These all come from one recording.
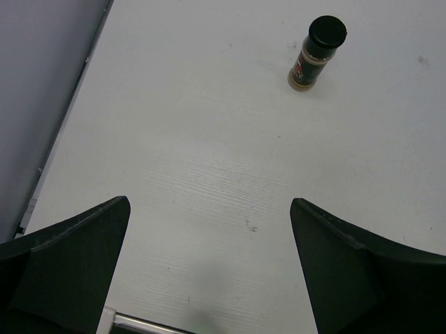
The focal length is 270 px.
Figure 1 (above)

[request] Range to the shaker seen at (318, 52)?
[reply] 304 mm or so.
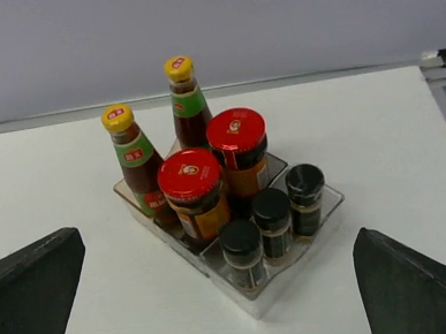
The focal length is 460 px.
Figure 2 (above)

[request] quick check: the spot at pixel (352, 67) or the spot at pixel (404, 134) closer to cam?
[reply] The nearer one is the spot at pixel (404, 134).
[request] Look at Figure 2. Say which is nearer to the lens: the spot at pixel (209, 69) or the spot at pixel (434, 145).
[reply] The spot at pixel (434, 145) is closest.
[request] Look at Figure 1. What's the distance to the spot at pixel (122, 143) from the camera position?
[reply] I'd say 376 mm.
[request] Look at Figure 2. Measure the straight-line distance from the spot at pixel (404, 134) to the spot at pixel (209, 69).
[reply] Roughly 323 mm.
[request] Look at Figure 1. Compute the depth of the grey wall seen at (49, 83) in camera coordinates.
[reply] Estimated at 386 mm.
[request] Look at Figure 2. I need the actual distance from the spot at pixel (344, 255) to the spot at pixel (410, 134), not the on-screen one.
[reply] Around 213 mm.
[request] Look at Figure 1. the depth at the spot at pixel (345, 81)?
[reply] 393 mm from the camera.
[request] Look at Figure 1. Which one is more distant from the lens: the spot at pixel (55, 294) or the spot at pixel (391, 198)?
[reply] That's the spot at pixel (391, 198).
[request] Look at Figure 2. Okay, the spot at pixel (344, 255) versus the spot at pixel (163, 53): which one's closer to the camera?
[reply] The spot at pixel (344, 255) is closer to the camera.
